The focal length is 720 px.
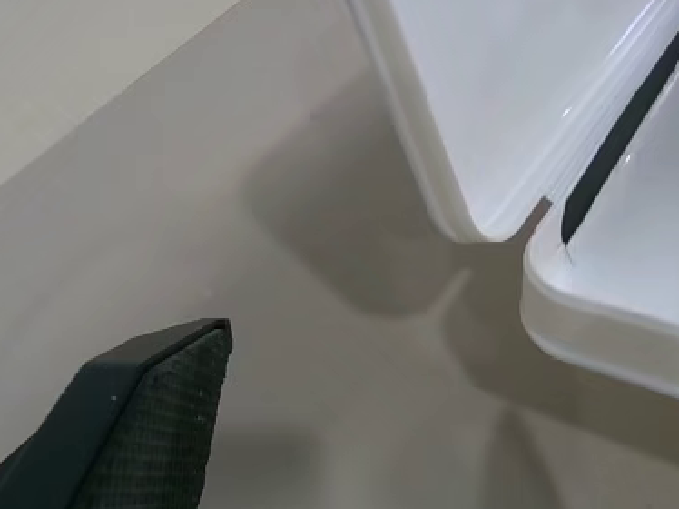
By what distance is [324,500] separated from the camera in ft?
0.567

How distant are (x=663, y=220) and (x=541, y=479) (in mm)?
91

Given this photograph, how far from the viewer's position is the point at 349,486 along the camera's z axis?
176 mm

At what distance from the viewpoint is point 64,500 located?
62 mm

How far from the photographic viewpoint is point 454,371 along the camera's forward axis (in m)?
0.199

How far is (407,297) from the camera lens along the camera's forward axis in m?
0.224

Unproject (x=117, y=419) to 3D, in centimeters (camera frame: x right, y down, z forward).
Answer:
(-2.1, 1.6, 7.0)

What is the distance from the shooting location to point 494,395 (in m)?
0.190

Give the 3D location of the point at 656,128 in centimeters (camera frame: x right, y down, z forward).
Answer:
(10.9, -4.4, 23.8)

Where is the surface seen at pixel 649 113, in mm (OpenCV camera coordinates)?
(106, -49, 238)

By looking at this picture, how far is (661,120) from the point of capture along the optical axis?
9.47 inches

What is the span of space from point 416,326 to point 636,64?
0.361 ft

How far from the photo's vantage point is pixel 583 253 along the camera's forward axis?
0.201 meters

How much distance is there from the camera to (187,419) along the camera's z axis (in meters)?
0.086

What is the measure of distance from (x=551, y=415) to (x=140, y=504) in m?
0.134

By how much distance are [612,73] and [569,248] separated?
0.061m
